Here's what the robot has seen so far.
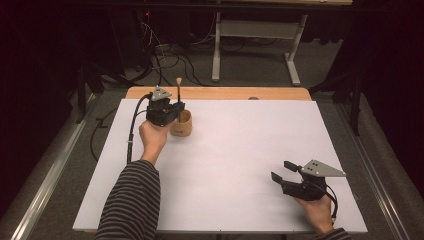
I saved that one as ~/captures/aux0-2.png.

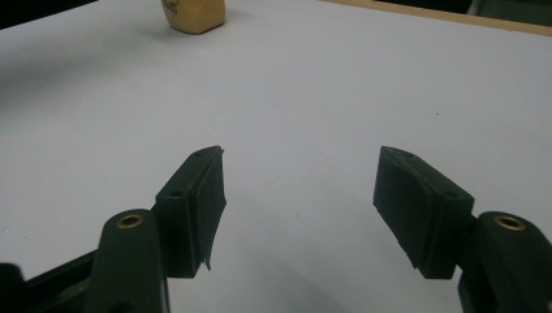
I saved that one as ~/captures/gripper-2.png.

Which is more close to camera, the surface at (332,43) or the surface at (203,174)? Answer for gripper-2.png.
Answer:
The surface at (203,174).
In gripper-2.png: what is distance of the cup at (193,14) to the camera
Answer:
Approximately 341 millimeters.
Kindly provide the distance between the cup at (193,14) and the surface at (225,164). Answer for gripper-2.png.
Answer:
Approximately 238 millimeters.
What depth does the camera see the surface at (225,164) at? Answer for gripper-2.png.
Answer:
Approximately 195 millimeters.
